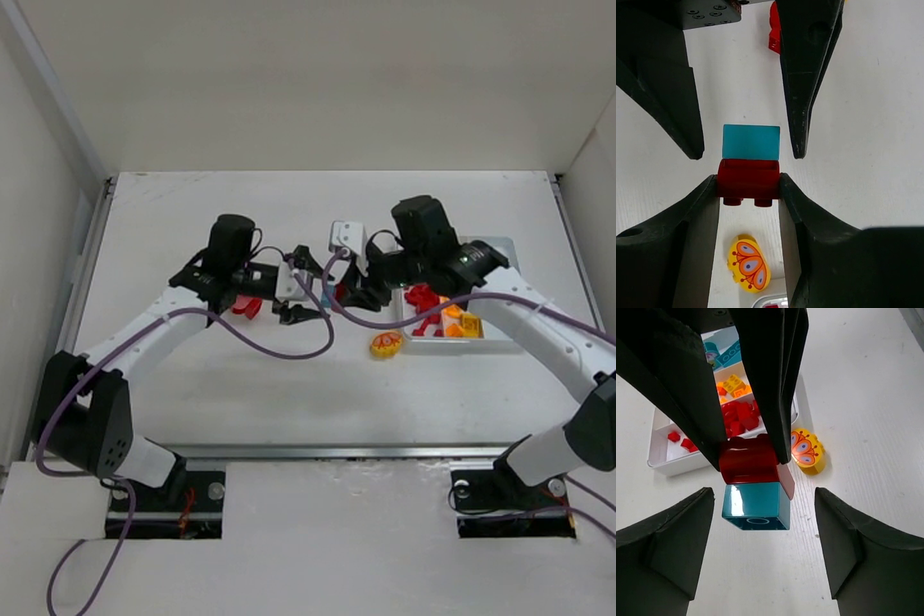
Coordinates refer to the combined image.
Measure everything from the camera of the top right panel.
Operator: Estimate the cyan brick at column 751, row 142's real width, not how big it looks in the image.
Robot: about 0.8 in
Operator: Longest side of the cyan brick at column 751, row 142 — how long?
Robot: about 1.2 in
